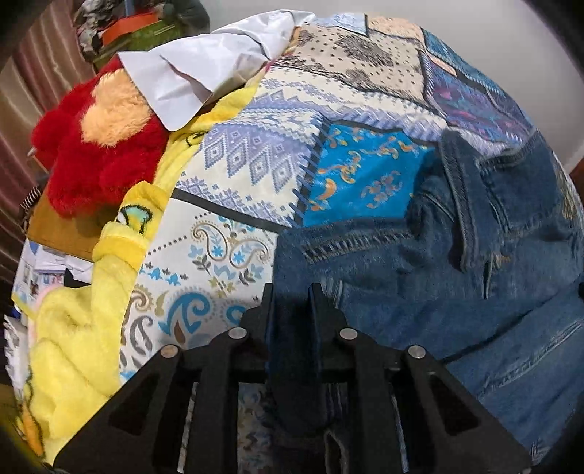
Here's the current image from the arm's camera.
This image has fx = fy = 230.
The spot at pixel <285, 300> vs the spot at pixel <195, 372>, which is nearer the lens? the spot at pixel <195, 372>
does the camera sit more than 20 cm from the spot at pixel <115, 244>
True or false? false
Where along the depth axis is the spot at pixel <412, 116>, counting from the camera in cm? around 19.8 cm
how far between the spot at pixel <285, 300> and the spot at pixel <354, 62>
(Unit: cm) around 34.1 cm
